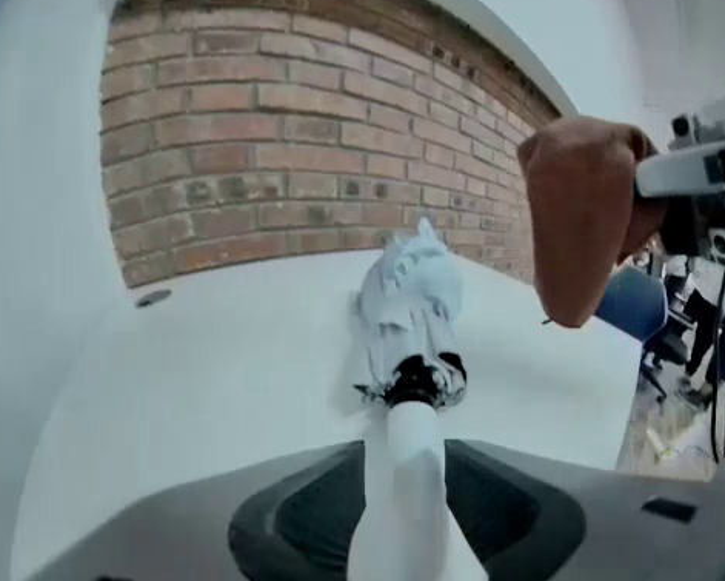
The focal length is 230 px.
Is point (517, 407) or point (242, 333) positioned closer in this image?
point (517, 407)

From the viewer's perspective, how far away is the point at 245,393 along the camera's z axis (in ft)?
0.62

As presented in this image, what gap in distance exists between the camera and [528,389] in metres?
0.18

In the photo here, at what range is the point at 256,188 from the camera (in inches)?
18.82

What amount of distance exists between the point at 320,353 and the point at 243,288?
234 millimetres

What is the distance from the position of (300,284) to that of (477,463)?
0.39 meters

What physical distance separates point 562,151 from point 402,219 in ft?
1.93

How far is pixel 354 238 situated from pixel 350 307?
328 mm

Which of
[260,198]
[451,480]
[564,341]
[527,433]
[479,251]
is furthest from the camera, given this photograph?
[479,251]

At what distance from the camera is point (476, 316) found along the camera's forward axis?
316mm

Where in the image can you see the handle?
(400,490)

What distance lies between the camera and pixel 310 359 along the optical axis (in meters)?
0.23

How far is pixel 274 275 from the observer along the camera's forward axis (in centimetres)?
45.3

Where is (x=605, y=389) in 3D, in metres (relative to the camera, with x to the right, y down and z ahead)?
(0.270, 0.105, 0.159)

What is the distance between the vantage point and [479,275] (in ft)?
1.64

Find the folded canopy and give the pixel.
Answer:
(411,285)

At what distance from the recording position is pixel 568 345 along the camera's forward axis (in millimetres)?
238

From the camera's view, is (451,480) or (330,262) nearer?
(451,480)

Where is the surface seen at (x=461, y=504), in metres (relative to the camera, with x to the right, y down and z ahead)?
(0.036, 0.086, 0.065)
